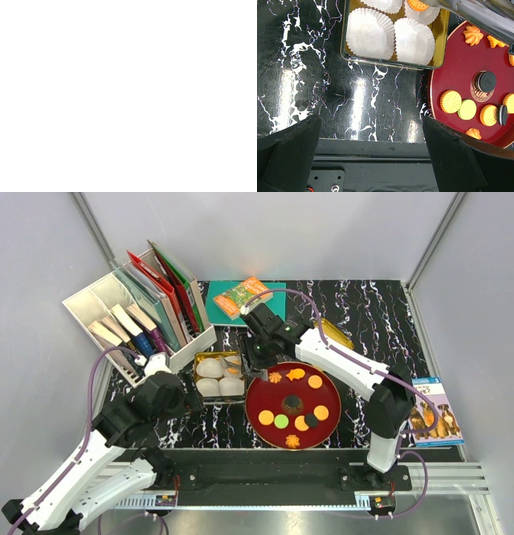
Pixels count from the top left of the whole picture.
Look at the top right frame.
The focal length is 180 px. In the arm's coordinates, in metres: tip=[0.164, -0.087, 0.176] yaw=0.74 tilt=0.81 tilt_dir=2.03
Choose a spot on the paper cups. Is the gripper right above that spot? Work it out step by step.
Paper cups: at (367, 33)
Where the gripper would land: (346, 98)
Offset right in the picture ≈ 0.035 m
Offset up in the picture ≈ 0.114 m
Picture right, in the arm's axes = (cos(yaw), sin(yaw)) = (cos(0.74), sin(0.74)) = (0.738, 0.674)
Picture up, in the arm's axes = (-sin(yaw), cos(yaw)) = (-0.674, 0.738)
Move = offset right × picture right + offset up × picture up = 0.035 × (0.738, 0.674) + 0.114 × (-0.674, 0.738) = (-0.051, 0.108) m
New position = tip + move = (0.164, -0.087) + (-0.051, 0.108) = (0.113, 0.021) m
Distance to move = √((-0.051)² + 0.108²) = 0.119 m
Lined up (within 0.02 m)? 0.119 ≥ 0.02, so no
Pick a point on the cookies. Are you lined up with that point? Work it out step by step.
Cookies: at (450, 101)
Where the gripper would land: (346, 98)
Offset right in the picture ≈ 0.208 m
Offset up in the picture ≈ -0.010 m
Picture right, in the arm's axes = (cos(yaw), sin(yaw)) = (cos(0.74), sin(0.74)) = (0.738, 0.674)
Picture up, in the arm's axes = (-sin(yaw), cos(yaw)) = (-0.674, 0.738)
Move = offset right × picture right + offset up × picture up = 0.208 × (0.738, 0.674) + (-0.010) × (-0.674, 0.738) = (0.160, 0.133) m
New position = tip + move = (0.164, -0.087) + (0.160, 0.133) = (0.324, 0.046) m
Distance to move = √(0.160² + 0.133²) = 0.208 m
Lined up (within 0.02 m)? 0.208 ≥ 0.02, so no
